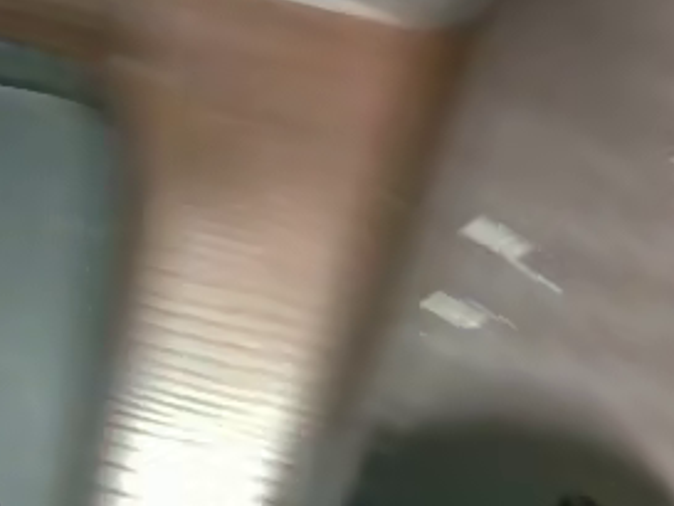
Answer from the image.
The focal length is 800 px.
Question: Work out how far the spot at column 198, row 388 is from the camera's viewpoint. Report lengths in centimetres. Reply in plain English.
Answer: The z-distance from the camera to the spot at column 198, row 388 is 19.5 cm.

Question: How far does the spot at column 411, row 238 lie from the point of view of this shot in centimetres? Reply in plain English.
Answer: Along the camera's viewing axis, the spot at column 411, row 238 is 19.3 cm out.

Question: Estimate the distance from the camera to the spot at column 299, row 373. Report lengths in centimetres. Reply in plain English.
Answer: The camera depth at the spot at column 299, row 373 is 19.7 cm.

Question: From the camera, how far is the spot at column 509, row 28 in centimetres? Reply in plain English.
Answer: From the look of it, the spot at column 509, row 28 is 18.5 cm from the camera.

Question: I'm wondering how far the spot at column 299, row 373 is from the spot at column 198, row 388. Report lengths in centimetres. Reply in plain English.
Answer: The 3D distance between the spot at column 198, row 388 and the spot at column 299, row 373 comes to 2.5 cm.

